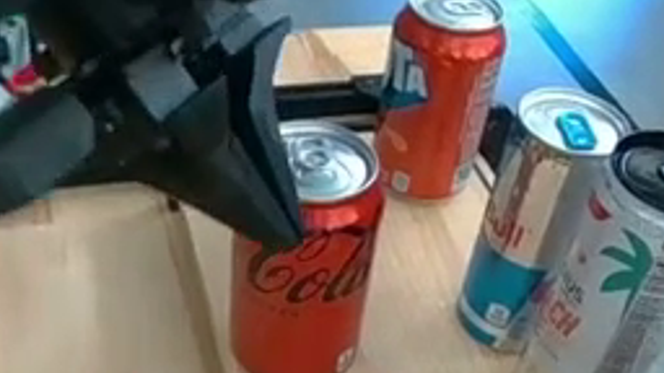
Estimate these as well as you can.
Q: Depth estimate for the spot at pixel (x=545, y=133), please. (Unit: inches) Round it.
A: 15in
Q: Depth estimate for the spot at pixel (x=164, y=226), please. (Unit: inches) Round it.
A: 22in
Q: Depth estimate for the spot at pixel (x=123, y=146), please. (Unit: inches) Round it.
A: 11in
Q: Depth estimate for the spot at pixel (x=473, y=42), please. (Unit: inches) Round it.
A: 18in
Q: Depth estimate for the spot at pixel (x=125, y=34), please. (Unit: inches) Round it.
A: 10in
Q: Depth estimate for the spot at pixel (x=641, y=89), please. (Unit: inches) Round it.
A: 94in
Q: Guess how far the spot at pixel (x=533, y=369) is from the lens. (Unit: inches) Round it.
A: 15in
Q: Estimate, in the real 3D scene, the distance from the spot at pixel (x=641, y=89) to the spot at pixel (x=533, y=369). (Unit: inches) Round it.
A: 86in
